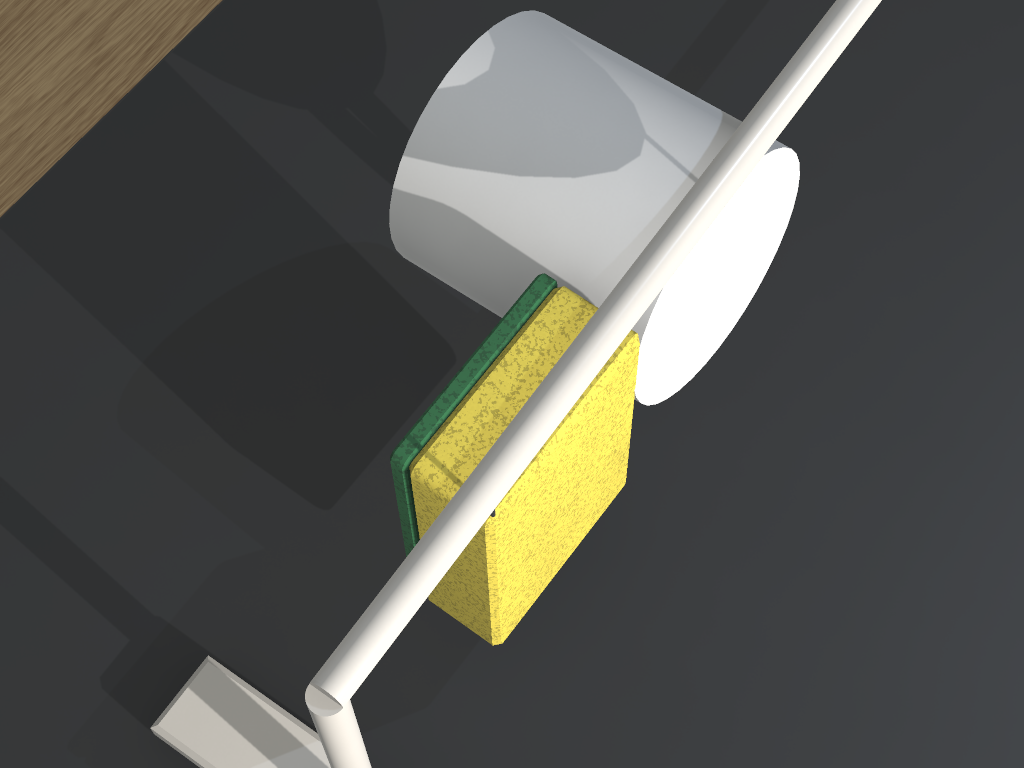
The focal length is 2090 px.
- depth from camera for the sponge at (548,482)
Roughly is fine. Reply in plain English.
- Approximately 59 cm.
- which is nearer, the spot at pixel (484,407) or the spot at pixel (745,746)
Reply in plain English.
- It's the spot at pixel (484,407).
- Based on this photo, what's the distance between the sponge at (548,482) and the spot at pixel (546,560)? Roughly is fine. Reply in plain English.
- That's roughly 6 cm.
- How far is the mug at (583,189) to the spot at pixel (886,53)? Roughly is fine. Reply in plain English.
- They're about 24 cm apart.
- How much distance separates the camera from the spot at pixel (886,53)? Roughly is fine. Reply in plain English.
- Maybe 79 cm.
